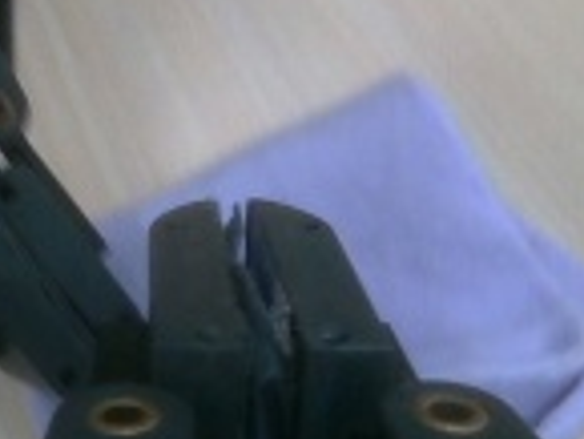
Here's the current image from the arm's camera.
Question: How far from the folded lavender cloth at [428, 231] is pixel [392, 151], in centimeters? Return JSON.
Answer: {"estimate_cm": 1.9}

Question: Please tell me whether the folded lavender cloth at [428, 231] or pixel [138, 424] is farther from the camera. Return JSON.
Answer: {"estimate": "folded lavender cloth at [428, 231]"}

Question: What depth would a depth sensor at the camera report for pixel [392, 151], in centimeters? Return JSON.
Answer: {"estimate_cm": 17.9}

Question: Let me know the depth of pixel [195, 66]. Give it in centimeters. Return JSON.
Answer: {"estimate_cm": 18.6}

Question: Depth estimate for pixel [122, 142], please. Give it in centimeters. Return JSON.
Answer: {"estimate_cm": 17.6}

Question: From where this photo was taken, how far away is pixel [573, 416], in centimeters? Return JSON.
Answer: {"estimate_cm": 15.6}

Question: What depth would a depth sensor at the camera report for pixel [231, 424], in centimeters? Return JSON.
Answer: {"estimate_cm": 7.0}

